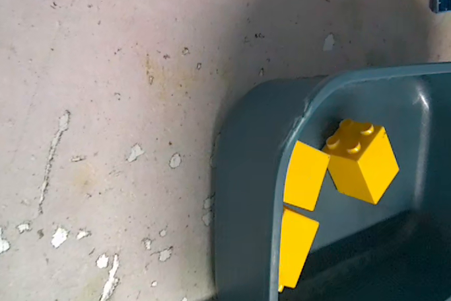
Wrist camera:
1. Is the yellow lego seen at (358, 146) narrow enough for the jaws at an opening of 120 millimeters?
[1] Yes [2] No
[1] Yes
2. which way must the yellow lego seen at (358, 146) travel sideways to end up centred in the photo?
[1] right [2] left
[2] left
